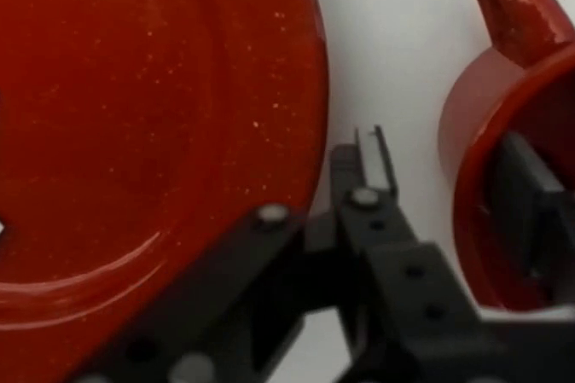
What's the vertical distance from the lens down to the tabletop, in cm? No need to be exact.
23
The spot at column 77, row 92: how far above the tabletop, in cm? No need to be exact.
0
